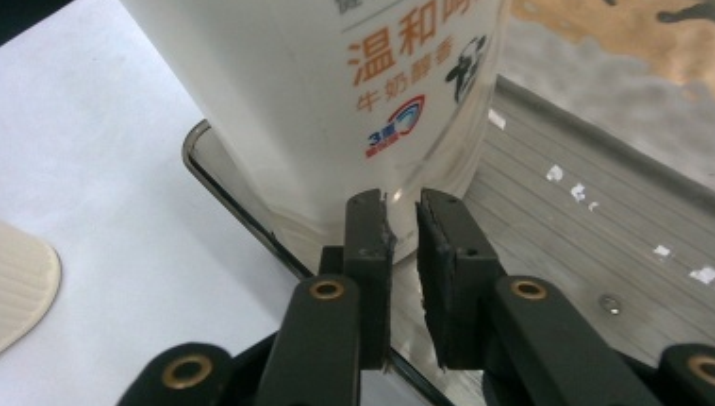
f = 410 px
Q: Looking at this photo, is point (591, 293) farther from the camera than point (523, 95)?
A) No
B) Yes
A: A)
Q: Between point (661, 193) and point (208, 170), which is nearer the lens?
A) point (208, 170)
B) point (661, 193)
A: A)
Q: Would you say point (123, 350) sits under 0.093m away from the camera?
A) No
B) Yes
A: A)
